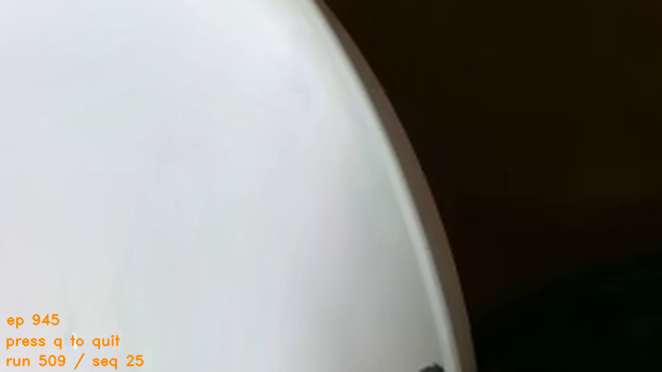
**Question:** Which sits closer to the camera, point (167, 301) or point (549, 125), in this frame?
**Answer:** Point (167, 301)

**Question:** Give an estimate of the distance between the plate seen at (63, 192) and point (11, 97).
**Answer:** 0.020 metres

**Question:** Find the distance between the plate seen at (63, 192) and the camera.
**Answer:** 0.150 metres

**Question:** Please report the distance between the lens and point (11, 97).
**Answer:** 0.152 metres

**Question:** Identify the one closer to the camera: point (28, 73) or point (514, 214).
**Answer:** Point (28, 73)

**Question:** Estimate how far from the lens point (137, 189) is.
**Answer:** 0.143 metres

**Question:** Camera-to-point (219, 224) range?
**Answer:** 0.136 metres

